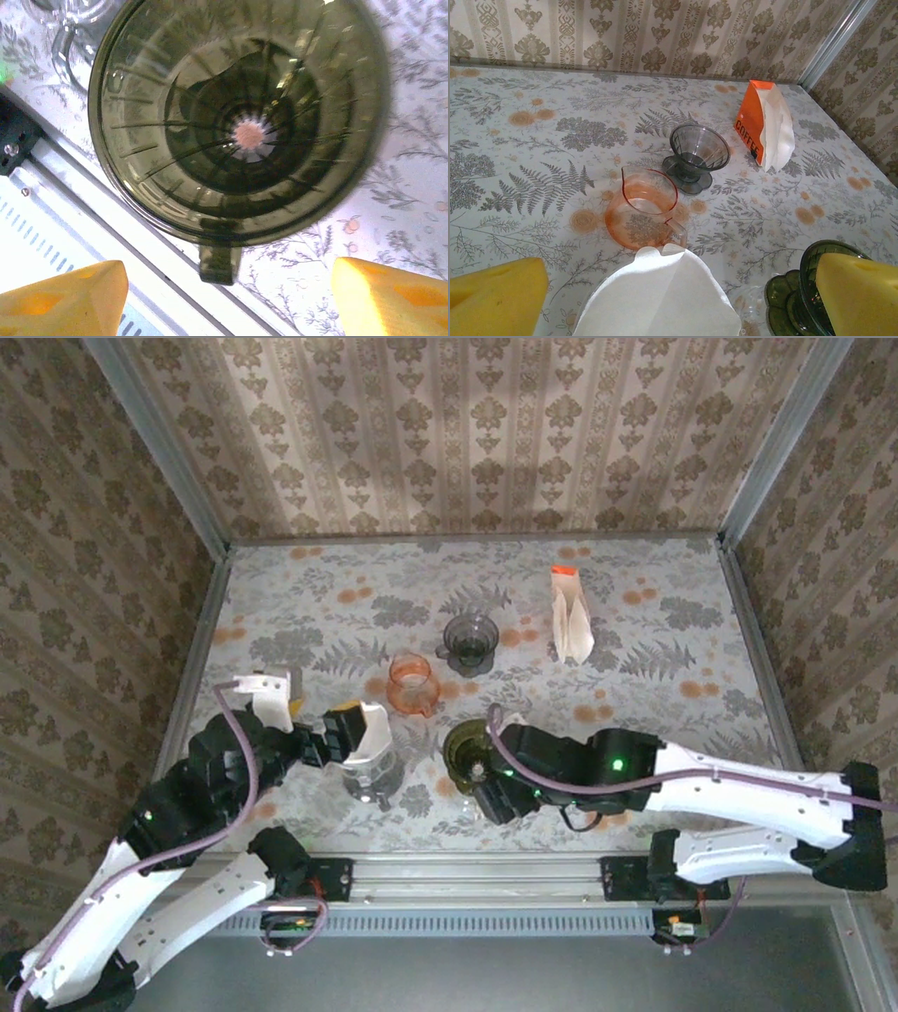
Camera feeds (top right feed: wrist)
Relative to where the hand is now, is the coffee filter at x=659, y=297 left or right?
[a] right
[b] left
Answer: [b] left
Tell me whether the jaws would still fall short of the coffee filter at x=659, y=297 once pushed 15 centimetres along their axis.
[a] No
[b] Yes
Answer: [a] No
